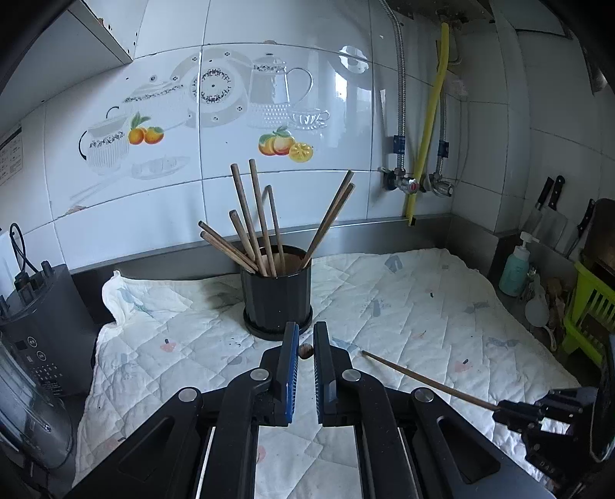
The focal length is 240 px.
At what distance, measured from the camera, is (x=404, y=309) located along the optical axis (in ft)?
1.311

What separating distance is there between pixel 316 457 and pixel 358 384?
19.0 centimetres

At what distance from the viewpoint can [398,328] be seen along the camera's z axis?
14.16 inches

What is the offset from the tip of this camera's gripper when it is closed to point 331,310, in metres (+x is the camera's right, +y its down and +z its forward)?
(0.040, 0.041, 0.271)

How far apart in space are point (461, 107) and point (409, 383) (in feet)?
2.323

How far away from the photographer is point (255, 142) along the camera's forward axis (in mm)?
348

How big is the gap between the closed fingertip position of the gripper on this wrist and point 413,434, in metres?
0.084

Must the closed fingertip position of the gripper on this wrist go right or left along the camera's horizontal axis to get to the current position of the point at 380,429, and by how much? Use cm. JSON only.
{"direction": "right", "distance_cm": 2.0}

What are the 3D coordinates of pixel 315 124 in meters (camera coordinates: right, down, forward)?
(0.014, -0.255, 0.369)

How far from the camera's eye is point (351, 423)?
0.066 meters

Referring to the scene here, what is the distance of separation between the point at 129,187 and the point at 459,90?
29.91 inches

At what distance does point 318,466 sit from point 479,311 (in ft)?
1.331

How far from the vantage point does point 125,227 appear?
31.7 centimetres

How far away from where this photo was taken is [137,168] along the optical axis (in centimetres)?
28.5

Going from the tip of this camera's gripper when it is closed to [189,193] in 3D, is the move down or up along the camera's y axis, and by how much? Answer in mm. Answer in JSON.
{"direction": "up", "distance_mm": 157}

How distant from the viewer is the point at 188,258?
1.205 feet

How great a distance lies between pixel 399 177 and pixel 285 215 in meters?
0.251

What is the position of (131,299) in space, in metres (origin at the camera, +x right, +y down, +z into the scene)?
(-0.316, 0.058, 0.335)

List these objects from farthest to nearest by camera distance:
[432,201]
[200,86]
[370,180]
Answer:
[432,201]
[370,180]
[200,86]

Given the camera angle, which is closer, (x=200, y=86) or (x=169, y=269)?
(x=200, y=86)

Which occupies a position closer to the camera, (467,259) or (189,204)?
(189,204)

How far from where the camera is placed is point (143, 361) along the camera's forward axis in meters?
0.271

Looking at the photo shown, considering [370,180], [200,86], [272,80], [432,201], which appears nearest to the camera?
[200,86]

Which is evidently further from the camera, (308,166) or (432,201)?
(432,201)

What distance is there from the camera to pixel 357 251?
49.4 centimetres

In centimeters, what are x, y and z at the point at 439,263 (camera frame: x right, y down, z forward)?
(32.4, -0.9, 52.0)

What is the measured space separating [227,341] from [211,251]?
6.08 inches
